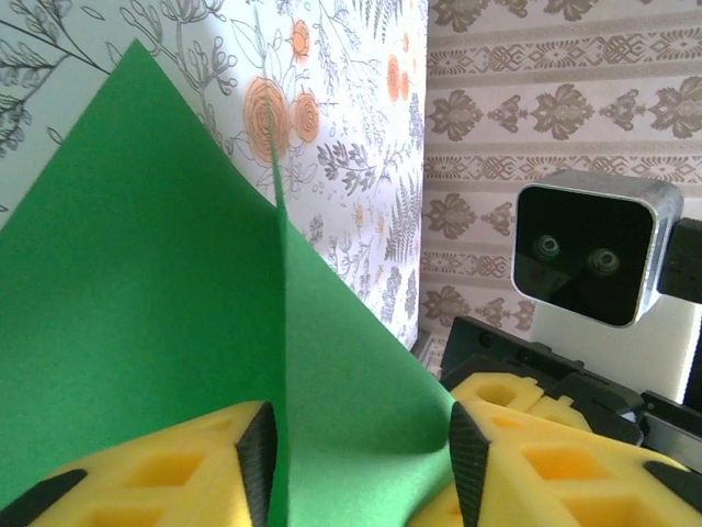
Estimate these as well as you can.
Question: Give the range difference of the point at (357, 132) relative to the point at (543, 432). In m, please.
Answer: 0.237 m.

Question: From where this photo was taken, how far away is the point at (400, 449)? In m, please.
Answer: 0.095 m.

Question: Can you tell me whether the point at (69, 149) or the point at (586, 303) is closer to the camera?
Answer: The point at (69, 149).

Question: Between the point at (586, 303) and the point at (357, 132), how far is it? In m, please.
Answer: 0.216 m.

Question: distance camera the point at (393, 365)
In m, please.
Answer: 0.096 m.

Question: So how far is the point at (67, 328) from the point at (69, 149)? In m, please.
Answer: 0.048 m.

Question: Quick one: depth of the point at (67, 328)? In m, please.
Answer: 0.111 m.

